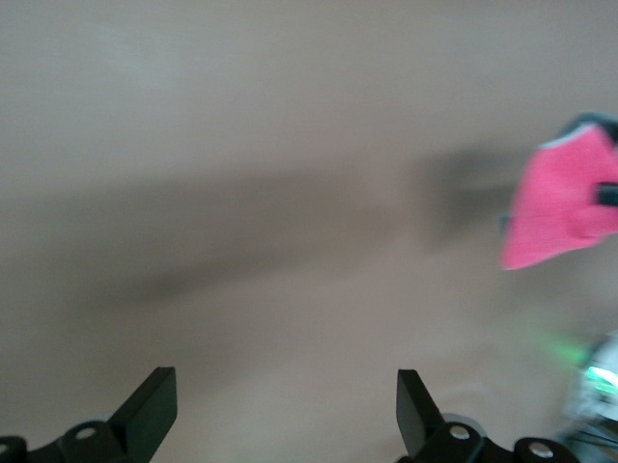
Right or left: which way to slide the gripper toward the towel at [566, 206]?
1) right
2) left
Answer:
1
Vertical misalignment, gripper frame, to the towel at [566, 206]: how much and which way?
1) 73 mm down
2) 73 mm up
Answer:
2
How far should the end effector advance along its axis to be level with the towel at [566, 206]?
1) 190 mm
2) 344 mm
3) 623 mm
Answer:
1
